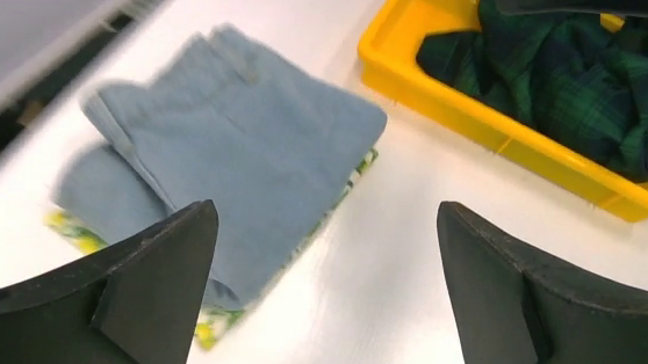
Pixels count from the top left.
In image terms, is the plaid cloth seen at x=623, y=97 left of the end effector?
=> no
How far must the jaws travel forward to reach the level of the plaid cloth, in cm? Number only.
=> 23.7
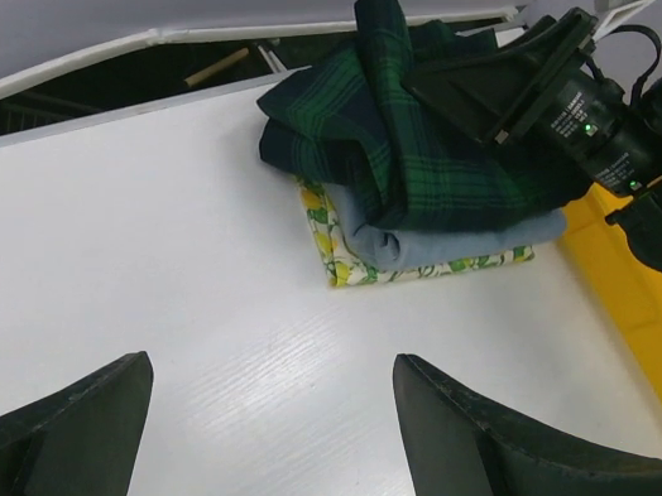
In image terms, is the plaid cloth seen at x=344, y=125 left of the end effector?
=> no
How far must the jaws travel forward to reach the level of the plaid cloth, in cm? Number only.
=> 25.0
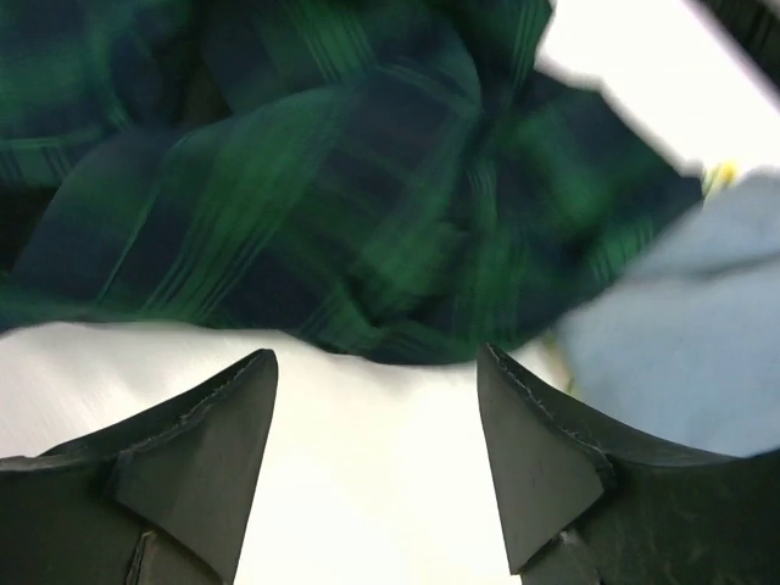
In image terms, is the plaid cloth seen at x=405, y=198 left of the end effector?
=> no
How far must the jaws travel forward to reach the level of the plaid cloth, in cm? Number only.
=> 11.4
